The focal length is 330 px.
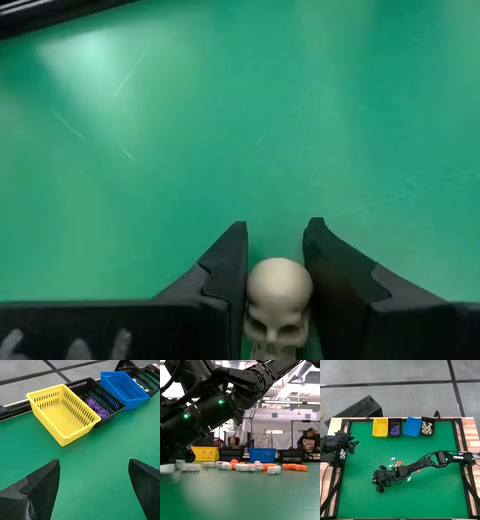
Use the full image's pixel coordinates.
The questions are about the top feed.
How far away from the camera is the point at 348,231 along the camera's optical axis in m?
0.097

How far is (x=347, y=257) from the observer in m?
0.078

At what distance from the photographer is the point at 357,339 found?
6.6cm

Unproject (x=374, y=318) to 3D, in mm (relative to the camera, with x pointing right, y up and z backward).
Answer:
(25, -25, -59)

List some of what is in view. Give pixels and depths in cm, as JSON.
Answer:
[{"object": "small cream-beige skull figurine", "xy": [276, 306], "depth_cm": 7.6}]

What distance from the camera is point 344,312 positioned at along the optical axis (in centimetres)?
7.2

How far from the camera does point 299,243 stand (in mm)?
101

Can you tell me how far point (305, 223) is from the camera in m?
0.102

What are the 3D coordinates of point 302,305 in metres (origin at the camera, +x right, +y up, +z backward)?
(0.015, -0.030, -0.078)

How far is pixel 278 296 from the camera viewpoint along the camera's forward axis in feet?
0.247

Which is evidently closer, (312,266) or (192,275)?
(192,275)

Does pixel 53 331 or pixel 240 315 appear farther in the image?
pixel 240 315

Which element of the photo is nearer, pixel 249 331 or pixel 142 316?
pixel 142 316

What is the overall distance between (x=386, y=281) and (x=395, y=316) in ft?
0.044

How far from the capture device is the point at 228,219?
0.351 feet

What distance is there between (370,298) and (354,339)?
1.2cm
